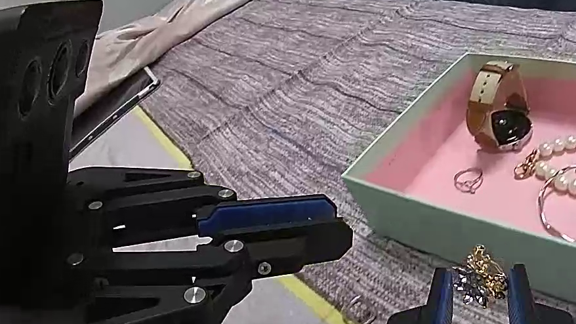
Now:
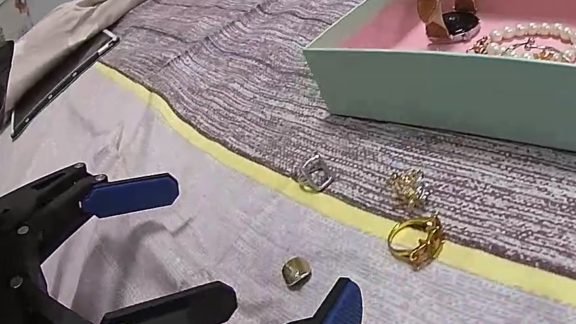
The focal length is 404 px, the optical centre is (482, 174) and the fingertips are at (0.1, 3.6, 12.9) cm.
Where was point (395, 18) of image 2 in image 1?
[442, 119]
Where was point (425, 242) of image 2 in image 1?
out of view
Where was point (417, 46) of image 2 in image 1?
[464, 156]
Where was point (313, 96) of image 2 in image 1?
[355, 207]
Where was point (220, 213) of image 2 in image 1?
out of view
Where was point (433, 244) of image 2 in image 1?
out of view
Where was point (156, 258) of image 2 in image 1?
out of view
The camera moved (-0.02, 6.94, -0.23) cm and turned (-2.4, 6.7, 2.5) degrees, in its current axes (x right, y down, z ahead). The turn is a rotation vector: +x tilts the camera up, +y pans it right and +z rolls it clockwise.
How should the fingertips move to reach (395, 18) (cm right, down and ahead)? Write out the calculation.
Match in image 1: (442, 119)
Lens distortion: too large to triangulate
Estimated depth ≈ 29.0 cm
Right of the camera ≈ -6.7 cm
Down from the camera ≈ -12.0 cm
Offset = (right, down, depth) − fingertips = (-6.7, -12.0, 29.0) − (0.1, 3.6, 12.9) = (-6.8, -15.6, 16.1) cm
Would the fingertips close on that exact spot? no
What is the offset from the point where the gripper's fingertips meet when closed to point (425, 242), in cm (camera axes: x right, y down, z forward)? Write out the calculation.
Match in image 1: out of view, so can't triangulate
Estimated depth ≈ 16.4 cm
Right of the camera = (x − centre x) × depth / focal length = (425 − 482) × 16.4 / 404 = -2.3 cm
Down from the camera = (y − centre y) × depth / focal length = (242 − 174) × 16.4 / 404 = 2.8 cm
Offset = (right, down, depth) − fingertips = (-2.3, 2.8, 16.4) − (0.1, 3.6, 12.9) = (-2.4, -0.8, 3.5) cm
Would the fingertips close on that exact spot? no
